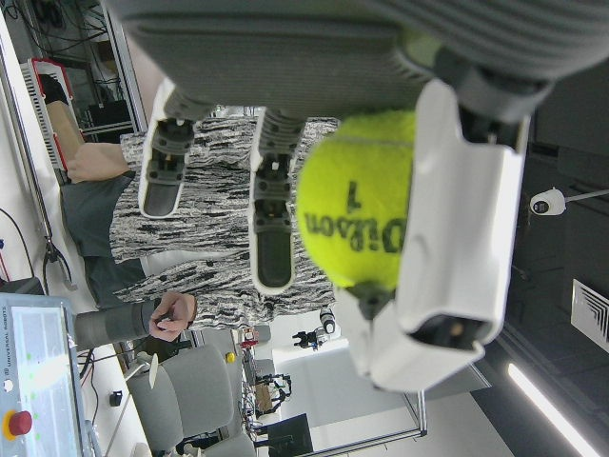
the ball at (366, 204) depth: 10.3 cm
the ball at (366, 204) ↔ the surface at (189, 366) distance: 219.2 cm
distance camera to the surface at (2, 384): 57.0 cm
